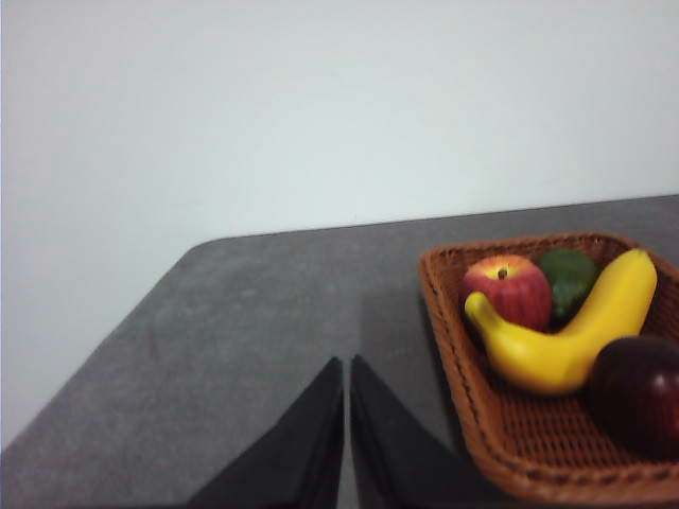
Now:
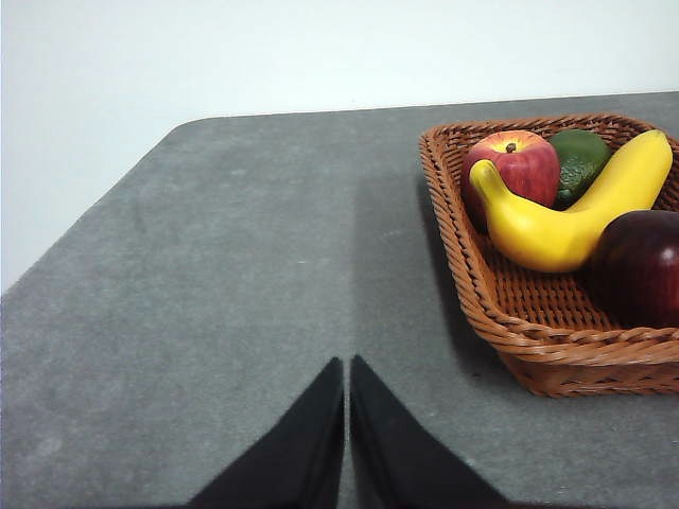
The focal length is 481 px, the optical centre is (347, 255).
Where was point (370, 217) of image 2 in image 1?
[376, 337]
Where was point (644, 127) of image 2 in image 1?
[628, 244]
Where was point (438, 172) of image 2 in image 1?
[436, 297]
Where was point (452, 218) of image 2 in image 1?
[452, 347]
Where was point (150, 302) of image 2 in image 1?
[163, 437]
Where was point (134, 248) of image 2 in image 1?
[148, 378]
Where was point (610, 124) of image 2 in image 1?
[595, 241]
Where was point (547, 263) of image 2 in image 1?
[547, 387]
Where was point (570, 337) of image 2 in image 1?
[571, 477]
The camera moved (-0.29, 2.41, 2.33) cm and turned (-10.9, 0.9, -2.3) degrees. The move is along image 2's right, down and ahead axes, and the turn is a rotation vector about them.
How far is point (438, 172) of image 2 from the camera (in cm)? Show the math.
In image 1: (436, 297)
Lens distortion: small
With the camera's turn undone = (436, 297) rotated by (10.9, -0.9, 2.3) degrees = (428, 209)
Disparity in y = 209 − 172 = 37 px
Pixels from centre = 209 − 255 = -46 px
Depth = (focal length × move down − pixels from centre × move ahead) / disparity = (481 × 2.41 − (-46) × 2.33) / 37 = (1159.21 − (-107.18)) / 37 = 1266.39 / 37 = 34.2 cm
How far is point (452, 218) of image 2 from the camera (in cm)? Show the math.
In image 1: (452, 347)
Lens distortion: small
With the camera's turn undone = (452, 347) rotated by (10.9, -0.9, 2.3) degrees = (440, 258)
Disparity in y = 258 − 218 = 40 px
Pixels from centre = 258 − 255 = 3 px
Depth = (focal length × move down − pixels from centre × move ahead) / disparity = (481 × 2.41 − 3 × 2.33) / 40 = (1159.21 − 6.99) / 40 = 1152.22 / 40 = 28.8 cm
